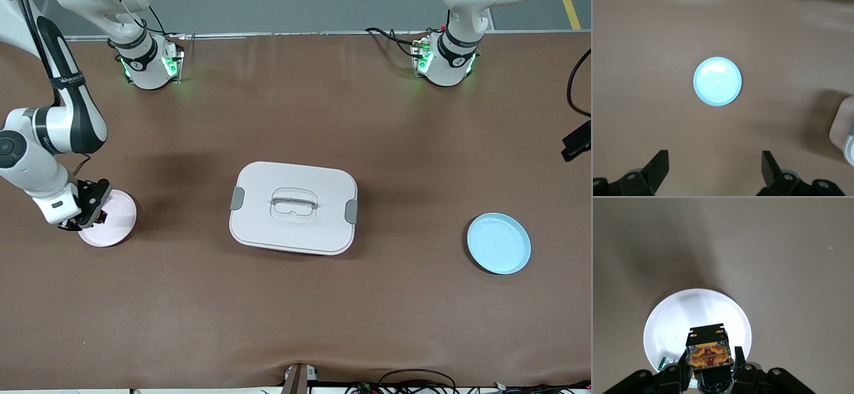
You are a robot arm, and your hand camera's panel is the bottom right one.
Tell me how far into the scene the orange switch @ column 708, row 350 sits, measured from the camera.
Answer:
4.9 in
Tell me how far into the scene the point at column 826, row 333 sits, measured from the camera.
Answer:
12.4 in
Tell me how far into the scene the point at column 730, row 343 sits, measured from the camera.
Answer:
11.5 in
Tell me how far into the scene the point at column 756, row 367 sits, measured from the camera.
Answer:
4.8 in
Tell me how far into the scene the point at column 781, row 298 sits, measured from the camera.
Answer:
11.5 in
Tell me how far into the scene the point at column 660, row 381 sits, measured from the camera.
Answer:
4.2 in
